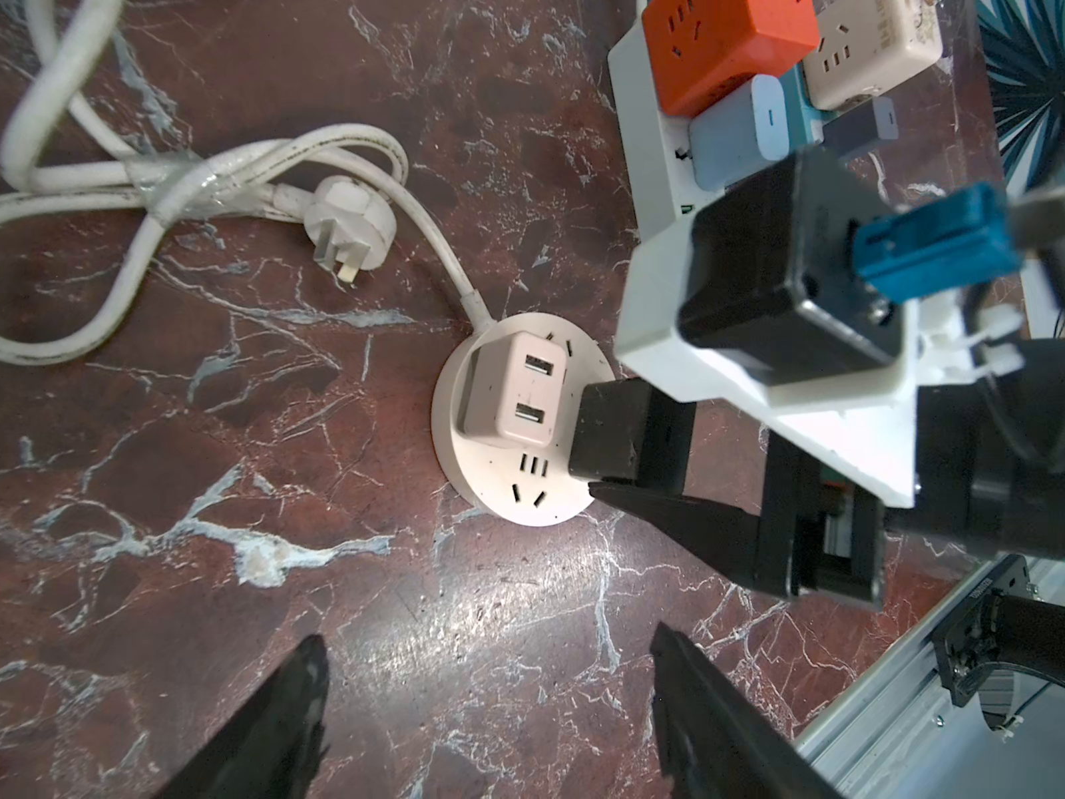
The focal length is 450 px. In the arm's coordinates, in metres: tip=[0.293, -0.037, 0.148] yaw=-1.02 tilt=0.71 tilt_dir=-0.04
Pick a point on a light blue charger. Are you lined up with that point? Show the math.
Light blue charger: at (744, 135)
Where the gripper would land if lowered vertically: (371, 539)
Offset right in the picture ~ 0.184 m
Offset up in the picture ~ 0.202 m
Picture right, in the arm's axes = (cos(yaw), sin(yaw)) = (cos(-1.02), sin(-1.02)) = (0.523, -0.852)
Picture up, in the arm's axes = (-sin(yaw), cos(yaw)) = (0.852, 0.523)
Move = offset right * picture right + offset up * picture up = 0.184 * (0.523, -0.852) + 0.202 * (0.852, 0.523) = (0.268, -0.051) m
Goal = tip + move = (0.293, -0.037) + (0.268, -0.051) = (0.561, -0.088) m
Distance to move = sqrt(0.268**2 + (-0.051)**2) = 0.273 m
Lined up (within 0.02 m)? 0.273 >= 0.02, so no
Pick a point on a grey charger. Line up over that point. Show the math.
Grey charger: at (864, 128)
Where the gripper would land if lowered vertically: (371, 539)
Offset right in the picture ~ 0.328 m
Offset up in the picture ~ 0.254 m
Picture right, in the arm's axes = (cos(yaw), sin(yaw)) = (cos(-1.02), sin(-1.02)) = (0.523, -0.852)
Picture up, in the arm's axes = (-sin(yaw), cos(yaw)) = (0.852, 0.523)
Move = offset right * picture right + offset up * picture up = 0.328 * (0.523, -0.852) + 0.254 * (0.852, 0.523) = (0.388, -0.147) m
Goal = tip + move = (0.293, -0.037) + (0.388, -0.147) = (0.681, -0.184) m
Distance to move = sqrt(0.388**2 + (-0.147)**2) = 0.415 m
Lined up before the move (within 0.02 m)? 0.415 >= 0.02, so no
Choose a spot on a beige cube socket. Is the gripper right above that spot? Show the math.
Beige cube socket: at (872, 58)
Where the gripper would land if lowered vertically: (371, 539)
Offset right in the picture ~ 0.302 m
Offset up in the picture ~ 0.279 m
Picture right, in the arm's axes = (cos(yaw), sin(yaw)) = (cos(-1.02), sin(-1.02)) = (0.523, -0.852)
Picture up, in the arm's axes = (-sin(yaw), cos(yaw)) = (0.852, 0.523)
Move = offset right * picture right + offset up * picture up = 0.302 * (0.523, -0.852) + 0.279 * (0.852, 0.523) = (0.396, -0.111) m
Goal = tip + move = (0.293, -0.037) + (0.396, -0.111) = (0.689, -0.148) m
Distance to move = sqrt(0.396**2 + (-0.111)**2) = 0.411 m
Lined up (within 0.02 m)? 0.411 >= 0.02, so no
